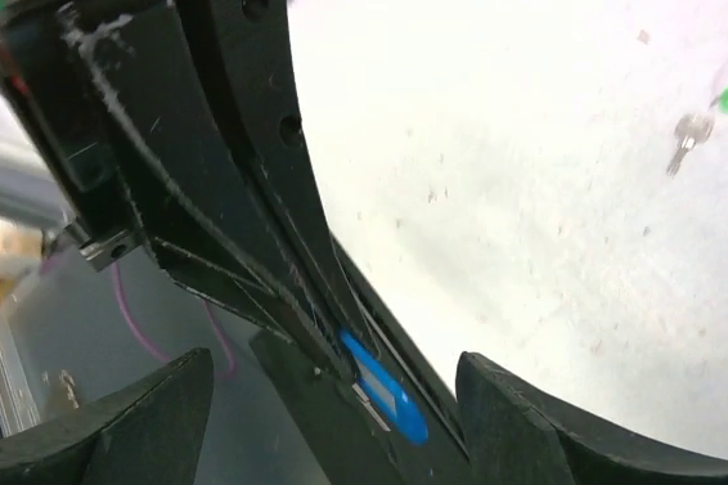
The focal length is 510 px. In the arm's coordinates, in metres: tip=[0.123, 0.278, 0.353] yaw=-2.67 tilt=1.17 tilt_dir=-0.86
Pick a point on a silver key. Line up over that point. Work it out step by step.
Silver key: at (693, 130)
Where the gripper would land: (354, 364)
Offset right in the image: about 0.156 m
Offset up in the image: about 0.224 m
Image right, in the arm's axes = (cos(yaw), sin(yaw)) = (cos(-2.67), sin(-2.67)) = (-0.891, -0.454)
Image up, in the arm's axes = (-sin(yaw), cos(yaw)) = (0.454, -0.891)
Move = offset right * image right + offset up * image up = 0.156 * (-0.891, -0.454) + 0.224 * (0.454, -0.891) = (-0.037, -0.270) m
New position = tip + move = (0.123, 0.278) + (-0.037, -0.270) = (0.086, 0.008) m
Distance to move = sqrt((-0.037)^2 + (-0.270)^2) = 0.273 m
Lined up before the move (within 0.02 m)? 0.273 >= 0.02, so no
